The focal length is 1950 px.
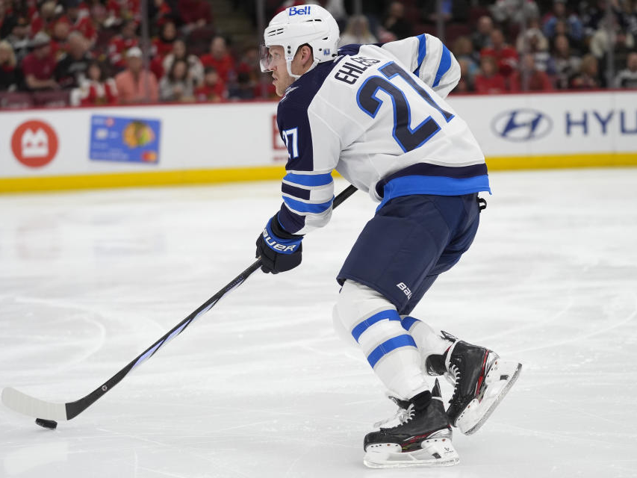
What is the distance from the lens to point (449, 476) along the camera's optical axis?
4097 millimetres

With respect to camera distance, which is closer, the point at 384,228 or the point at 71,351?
the point at 384,228

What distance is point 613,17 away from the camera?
64.6ft

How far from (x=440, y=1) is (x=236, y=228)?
819cm

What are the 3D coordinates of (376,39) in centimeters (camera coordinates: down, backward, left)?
(-203, -1978, -58)

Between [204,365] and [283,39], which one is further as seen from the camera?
[204,365]

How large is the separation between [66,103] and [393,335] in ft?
45.5

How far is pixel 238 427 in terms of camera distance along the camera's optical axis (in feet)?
15.9

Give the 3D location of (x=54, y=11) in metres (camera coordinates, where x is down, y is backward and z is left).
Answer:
(-2.11, -18.13, 2.46)

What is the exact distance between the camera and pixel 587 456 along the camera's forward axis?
4238 mm

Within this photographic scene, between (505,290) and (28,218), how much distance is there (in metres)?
6.37

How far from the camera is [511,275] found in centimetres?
855

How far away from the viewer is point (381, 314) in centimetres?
417

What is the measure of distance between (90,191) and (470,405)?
13236 millimetres

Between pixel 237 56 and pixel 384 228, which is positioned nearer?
pixel 384 228

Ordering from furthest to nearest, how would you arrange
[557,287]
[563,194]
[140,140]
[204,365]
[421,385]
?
[140,140] > [563,194] > [557,287] > [204,365] > [421,385]

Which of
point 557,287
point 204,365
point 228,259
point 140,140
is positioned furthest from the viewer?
point 140,140

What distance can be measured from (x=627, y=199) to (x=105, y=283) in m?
5.81

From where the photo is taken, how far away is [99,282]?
8.89 m

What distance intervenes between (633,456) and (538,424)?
533 mm

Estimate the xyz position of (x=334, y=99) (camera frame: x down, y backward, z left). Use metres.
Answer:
(-0.30, -4.22, -0.03)

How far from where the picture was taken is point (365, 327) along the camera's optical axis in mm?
4187

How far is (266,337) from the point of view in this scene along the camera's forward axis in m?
6.67
